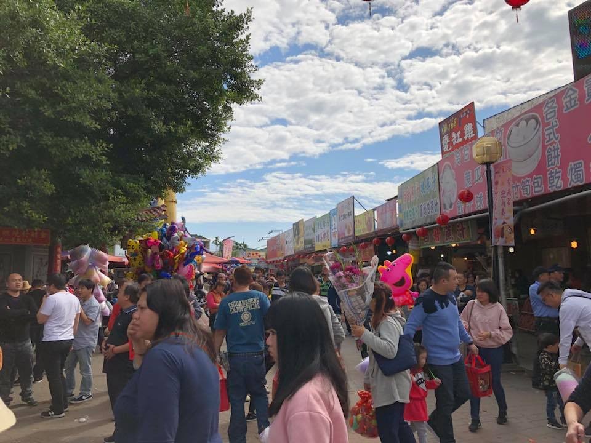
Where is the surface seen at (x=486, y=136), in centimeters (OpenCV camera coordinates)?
(354, -157, 846)

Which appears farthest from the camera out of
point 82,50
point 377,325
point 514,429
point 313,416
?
point 82,50

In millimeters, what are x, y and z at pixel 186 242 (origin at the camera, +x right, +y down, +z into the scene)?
(-1754, 333, 7340)

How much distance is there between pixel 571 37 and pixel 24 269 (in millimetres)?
13118

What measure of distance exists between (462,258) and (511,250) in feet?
18.0

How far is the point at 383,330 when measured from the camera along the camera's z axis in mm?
3752

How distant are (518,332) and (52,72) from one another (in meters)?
12.4

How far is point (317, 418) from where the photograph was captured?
1630 millimetres

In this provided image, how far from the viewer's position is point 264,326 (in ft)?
15.8

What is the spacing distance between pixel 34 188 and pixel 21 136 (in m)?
0.90

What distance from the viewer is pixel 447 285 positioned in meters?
4.36

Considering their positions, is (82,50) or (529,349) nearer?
(82,50)

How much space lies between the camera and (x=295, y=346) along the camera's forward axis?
185cm

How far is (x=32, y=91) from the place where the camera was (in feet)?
25.1

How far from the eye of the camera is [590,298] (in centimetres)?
434

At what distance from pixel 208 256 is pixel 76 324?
17397mm

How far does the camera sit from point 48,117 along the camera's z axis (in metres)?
7.96

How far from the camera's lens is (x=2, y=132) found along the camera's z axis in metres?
7.61

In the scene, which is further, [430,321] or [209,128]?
[209,128]

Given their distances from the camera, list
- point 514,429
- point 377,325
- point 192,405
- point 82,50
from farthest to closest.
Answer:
point 82,50 → point 514,429 → point 377,325 → point 192,405

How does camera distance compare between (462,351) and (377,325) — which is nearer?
(377,325)

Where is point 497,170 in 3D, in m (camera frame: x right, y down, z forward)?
(3.70, -0.93, 8.35)

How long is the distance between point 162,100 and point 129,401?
29.6 feet
